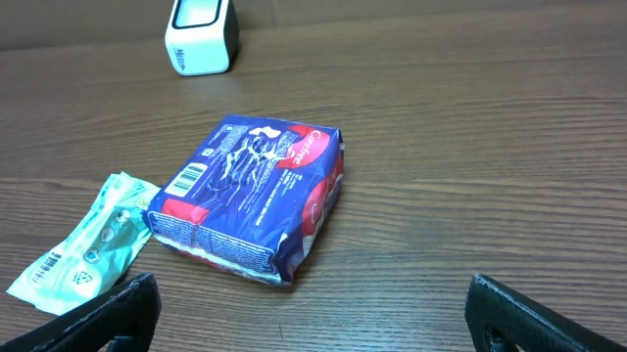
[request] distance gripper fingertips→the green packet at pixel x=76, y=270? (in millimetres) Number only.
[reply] 227
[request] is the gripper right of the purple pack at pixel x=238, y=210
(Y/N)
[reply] Y
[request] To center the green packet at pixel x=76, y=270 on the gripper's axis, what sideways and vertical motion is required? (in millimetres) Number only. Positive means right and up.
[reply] [-175, -92]
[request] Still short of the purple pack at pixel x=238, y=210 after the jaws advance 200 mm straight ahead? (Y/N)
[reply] N
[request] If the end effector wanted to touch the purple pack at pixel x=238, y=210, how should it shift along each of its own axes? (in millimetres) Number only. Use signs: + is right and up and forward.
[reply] [-50, -41, 115]
